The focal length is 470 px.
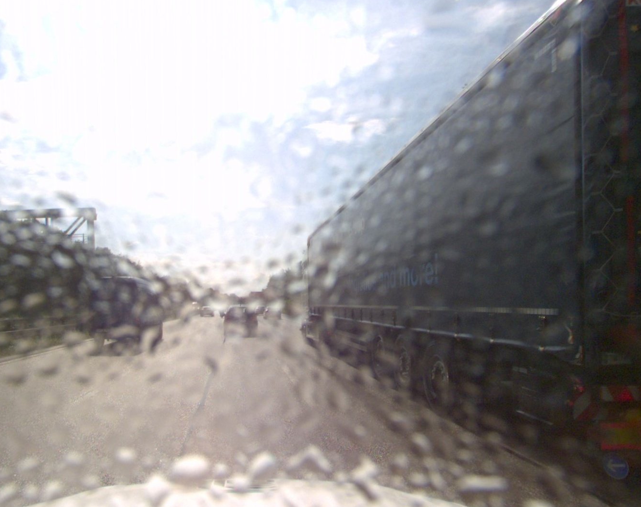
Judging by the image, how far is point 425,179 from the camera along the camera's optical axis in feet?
23.4

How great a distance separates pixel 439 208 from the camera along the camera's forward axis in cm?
649

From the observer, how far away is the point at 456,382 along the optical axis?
622 centimetres

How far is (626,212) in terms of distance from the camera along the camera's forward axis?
3.68 meters

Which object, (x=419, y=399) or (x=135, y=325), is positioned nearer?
(x=419, y=399)

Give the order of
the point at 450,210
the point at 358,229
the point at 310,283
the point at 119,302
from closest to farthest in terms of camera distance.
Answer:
1. the point at 450,210
2. the point at 358,229
3. the point at 119,302
4. the point at 310,283

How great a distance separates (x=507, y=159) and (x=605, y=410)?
7.99ft

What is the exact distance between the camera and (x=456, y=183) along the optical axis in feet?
20.0

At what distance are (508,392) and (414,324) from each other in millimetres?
1881

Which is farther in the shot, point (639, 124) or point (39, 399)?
point (39, 399)

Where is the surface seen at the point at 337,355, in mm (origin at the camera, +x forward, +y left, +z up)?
(13789, -412, -2969)

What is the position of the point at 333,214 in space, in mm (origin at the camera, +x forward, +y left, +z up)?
(13096, -245, 993)

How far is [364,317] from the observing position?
9.87 m

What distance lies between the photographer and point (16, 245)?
90.9 ft

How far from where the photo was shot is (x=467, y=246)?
5.81 meters

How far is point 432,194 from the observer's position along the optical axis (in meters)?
6.83

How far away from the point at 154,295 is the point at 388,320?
13.5m

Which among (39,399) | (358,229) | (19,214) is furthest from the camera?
(19,214)

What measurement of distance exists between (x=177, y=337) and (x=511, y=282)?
62.9 ft

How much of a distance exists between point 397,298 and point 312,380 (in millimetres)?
2746

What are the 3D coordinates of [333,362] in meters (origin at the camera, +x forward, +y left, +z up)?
(12.30, -0.29, -2.85)

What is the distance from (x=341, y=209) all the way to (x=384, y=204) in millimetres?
3349

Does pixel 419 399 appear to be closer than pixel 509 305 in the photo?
No
